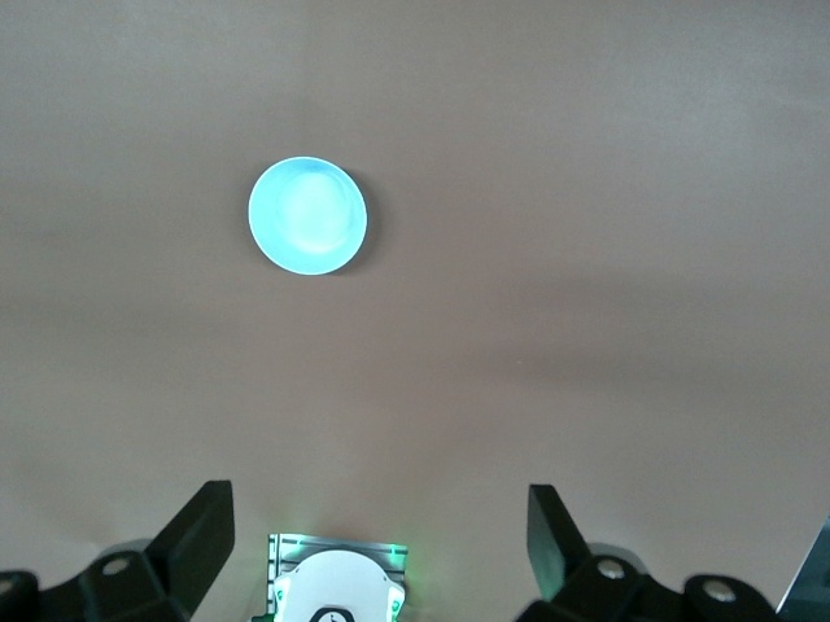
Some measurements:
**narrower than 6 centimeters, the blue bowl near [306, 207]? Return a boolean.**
False

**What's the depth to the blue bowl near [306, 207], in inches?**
22 inches.

